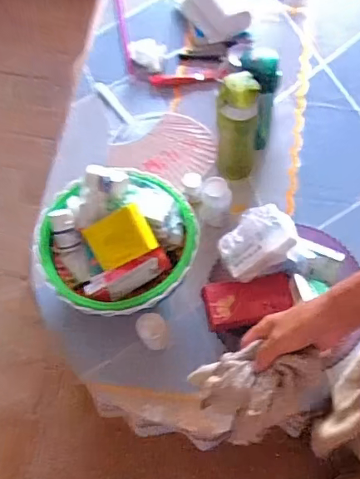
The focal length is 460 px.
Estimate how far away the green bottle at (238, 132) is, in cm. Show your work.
Edges: (239, 71), (232, 182)
Real size: about 19.8 cm
Size in the image = sqrt((239 - 232)^2 + (182 - 71)^2) = 111 px
Distance from the camera = focal length * real size / size in the image = 460 * 19.8 / 111 = 82.1 cm
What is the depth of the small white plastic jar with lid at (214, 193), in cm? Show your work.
Edges: (216, 176), (216, 208)
Real size: about 5.9 cm
Size in the image = 208 - 176 = 32 px
Distance from the camera = focal length * real size / size in the image = 460 * 5.9 / 32 = 84.8 cm
